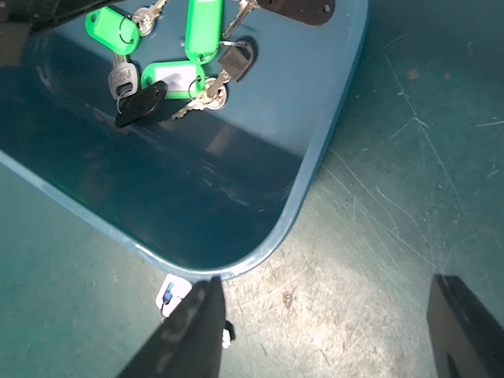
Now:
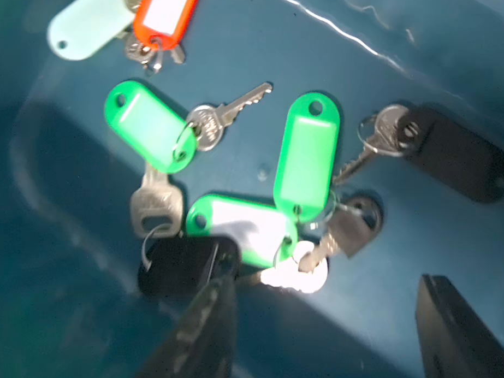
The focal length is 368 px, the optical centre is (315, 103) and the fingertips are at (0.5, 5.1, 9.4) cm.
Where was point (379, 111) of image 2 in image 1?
out of view
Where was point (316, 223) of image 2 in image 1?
[214, 64]
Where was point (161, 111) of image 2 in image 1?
[117, 18]
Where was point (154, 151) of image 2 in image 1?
[116, 42]
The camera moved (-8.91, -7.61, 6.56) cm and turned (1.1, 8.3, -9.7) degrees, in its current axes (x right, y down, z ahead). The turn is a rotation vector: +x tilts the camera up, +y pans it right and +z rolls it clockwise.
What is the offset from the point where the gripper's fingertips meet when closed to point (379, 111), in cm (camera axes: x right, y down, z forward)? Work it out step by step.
Same point in image 1: out of view, so can't triangulate
Depth by eye ≈ 15.2 cm
Right of the camera = (x − centre x) × depth ÷ focal length = (379 − 315) × 15.2 ÷ 368 = 2.6 cm
Down from the camera = (y − centre y) × depth ÷ focal length = (111 − 103) × 15.2 ÷ 368 = 0.3 cm
From the fingertips = (right, down, depth) − fingertips = (2.6, 0.3, 15.2) − (0.5, 5.1, 9.4) = (2.1, -4.8, 5.8) cm
Between the fingers? no
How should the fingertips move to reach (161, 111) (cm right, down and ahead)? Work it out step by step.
Same point in image 1: (117, 18)
Lens distortion: small
Without the rotation = (117, 18) rotated by (-1.1, -8.3, 9.7) degrees = (62, -22)
Shift in y = -22 − 111 = -133 px
Pixels from centre = -22 − 103 = -125 px
Depth = (focal length × move down − pixels from centre × move ahead) ÷ shift = (368 × (-7.61) − (-125) × 6.56) ÷ (-133) = (-2800.48 − (-820)) ÷ (-133) = -1980.48 ÷ (-133) = 14.9 cm
Right of the camera = (x − centre x) × depth ÷ focal length = (161 − 315) × 14.9 ÷ 368 = -6.2 cm
Down from the camera = (y − centre y) × depth ÷ focal length = (111 − 103) × 14.9 ÷ 368 = 0.3 cm
From the fingertips = (right, down, depth) − fingertips = (-6.2, 0.3, 14.9) − (0.5, 5.1, 9.4) = (-6.7, -4.8, 5.5) cm
Between the fingers? no
